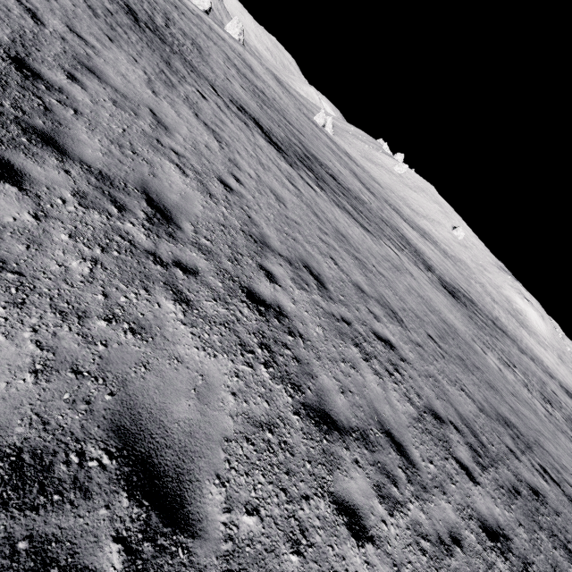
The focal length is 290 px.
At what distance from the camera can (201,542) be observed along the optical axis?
2.30 metres

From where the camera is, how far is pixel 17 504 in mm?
1816

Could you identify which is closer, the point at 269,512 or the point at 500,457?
the point at 269,512

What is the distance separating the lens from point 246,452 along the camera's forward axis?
3.06 metres

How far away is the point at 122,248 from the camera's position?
3.81 m

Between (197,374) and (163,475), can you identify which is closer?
(163,475)

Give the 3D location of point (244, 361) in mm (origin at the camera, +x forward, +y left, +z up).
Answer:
(3908, 568, -1032)

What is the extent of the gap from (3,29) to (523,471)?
52.2 ft

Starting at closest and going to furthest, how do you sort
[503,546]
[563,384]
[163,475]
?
1. [163,475]
2. [503,546]
3. [563,384]

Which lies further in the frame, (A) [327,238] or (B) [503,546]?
(A) [327,238]

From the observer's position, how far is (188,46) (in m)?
19.6

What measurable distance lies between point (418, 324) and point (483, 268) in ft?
234

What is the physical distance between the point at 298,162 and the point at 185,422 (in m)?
18.0

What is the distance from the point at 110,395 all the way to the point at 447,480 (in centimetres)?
588

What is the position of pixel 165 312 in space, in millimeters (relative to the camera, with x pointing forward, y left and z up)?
(3584, 1506, -330)

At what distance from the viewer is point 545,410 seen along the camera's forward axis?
56.3 ft

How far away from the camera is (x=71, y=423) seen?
2.26 metres

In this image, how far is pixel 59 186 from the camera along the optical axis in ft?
12.4

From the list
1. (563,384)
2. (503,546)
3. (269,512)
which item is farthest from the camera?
(563,384)

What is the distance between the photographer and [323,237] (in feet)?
34.6

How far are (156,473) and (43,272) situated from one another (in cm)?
224

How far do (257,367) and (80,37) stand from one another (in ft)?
33.5

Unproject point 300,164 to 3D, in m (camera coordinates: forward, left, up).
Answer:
(18.42, -0.95, 7.86)
